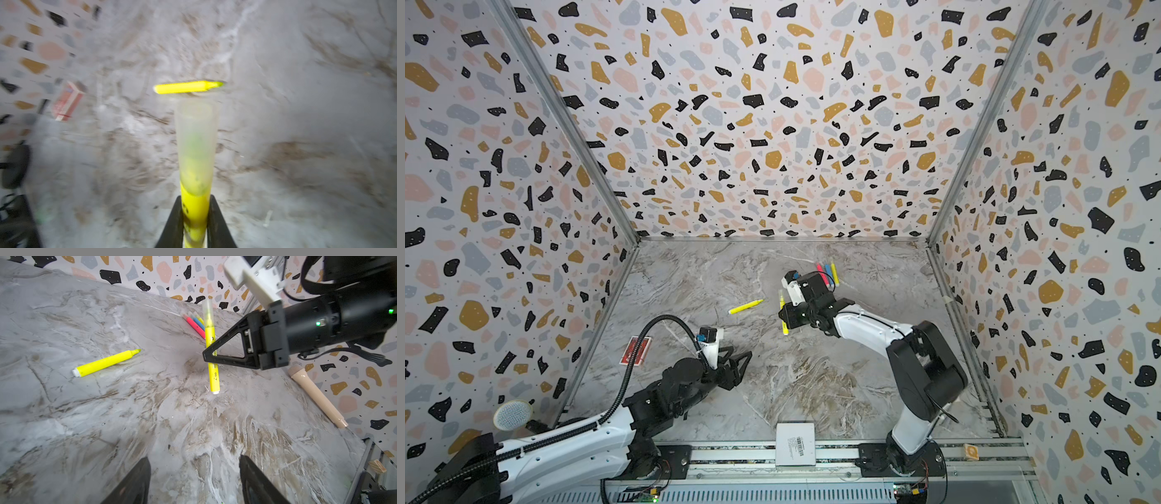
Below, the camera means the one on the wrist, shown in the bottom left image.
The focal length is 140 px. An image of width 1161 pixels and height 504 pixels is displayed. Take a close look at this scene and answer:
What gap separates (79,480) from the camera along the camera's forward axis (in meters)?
0.159

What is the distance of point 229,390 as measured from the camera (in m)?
0.350

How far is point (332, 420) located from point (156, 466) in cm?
55.9

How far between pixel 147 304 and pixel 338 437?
69.1 cm

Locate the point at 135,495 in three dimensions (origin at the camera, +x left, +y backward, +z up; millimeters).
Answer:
(31, -72, -53)

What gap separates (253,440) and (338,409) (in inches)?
20.10

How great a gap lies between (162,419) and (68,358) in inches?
7.34

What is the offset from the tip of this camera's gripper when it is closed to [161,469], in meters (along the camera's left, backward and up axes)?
(0.047, -0.102, -0.058)

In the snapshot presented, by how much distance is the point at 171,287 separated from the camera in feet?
1.788

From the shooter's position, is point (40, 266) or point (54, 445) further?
point (40, 266)

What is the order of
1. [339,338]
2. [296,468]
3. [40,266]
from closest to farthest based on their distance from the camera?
[339,338] → [296,468] → [40,266]

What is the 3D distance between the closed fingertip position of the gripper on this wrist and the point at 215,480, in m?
0.152

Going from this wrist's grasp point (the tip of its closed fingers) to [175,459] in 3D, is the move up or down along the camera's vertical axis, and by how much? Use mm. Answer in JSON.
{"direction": "down", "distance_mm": 53}

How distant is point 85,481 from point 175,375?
209 mm

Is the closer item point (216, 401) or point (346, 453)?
point (216, 401)

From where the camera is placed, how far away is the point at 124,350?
292 mm

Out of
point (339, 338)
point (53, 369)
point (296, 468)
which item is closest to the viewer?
point (339, 338)

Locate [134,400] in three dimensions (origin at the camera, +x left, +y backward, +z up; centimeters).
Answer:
(10.5, -23.9, -2.3)

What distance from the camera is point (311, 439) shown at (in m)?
0.367

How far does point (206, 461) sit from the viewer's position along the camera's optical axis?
0.227 metres

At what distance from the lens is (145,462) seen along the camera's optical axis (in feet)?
0.289

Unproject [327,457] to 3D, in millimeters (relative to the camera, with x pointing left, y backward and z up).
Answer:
(-329, -349, -166)

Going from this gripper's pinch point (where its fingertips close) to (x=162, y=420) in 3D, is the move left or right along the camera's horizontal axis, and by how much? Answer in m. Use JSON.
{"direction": "left", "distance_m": 0.056}

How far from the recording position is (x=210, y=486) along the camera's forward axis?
207 mm

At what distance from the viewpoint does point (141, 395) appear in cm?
24.9

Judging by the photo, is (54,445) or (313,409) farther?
(313,409)

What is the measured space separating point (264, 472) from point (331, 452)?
0.833 ft
